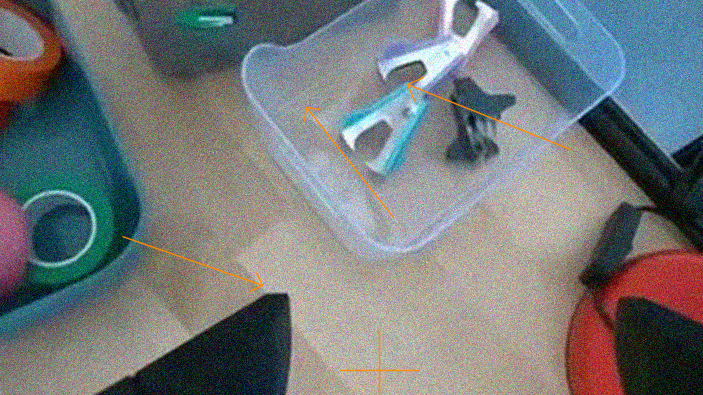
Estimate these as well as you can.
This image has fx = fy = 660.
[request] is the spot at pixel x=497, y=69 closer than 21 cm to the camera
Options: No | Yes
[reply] No
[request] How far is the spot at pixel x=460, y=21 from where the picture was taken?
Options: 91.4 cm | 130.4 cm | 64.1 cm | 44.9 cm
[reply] 44.9 cm
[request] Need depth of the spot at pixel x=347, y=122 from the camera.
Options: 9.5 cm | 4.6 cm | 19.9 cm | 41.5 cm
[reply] 41.5 cm
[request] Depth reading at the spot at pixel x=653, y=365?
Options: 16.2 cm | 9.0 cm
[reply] 9.0 cm
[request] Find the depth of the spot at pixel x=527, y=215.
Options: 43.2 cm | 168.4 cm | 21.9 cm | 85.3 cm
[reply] 43.2 cm
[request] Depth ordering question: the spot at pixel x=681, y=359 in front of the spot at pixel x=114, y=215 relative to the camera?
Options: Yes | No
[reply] Yes
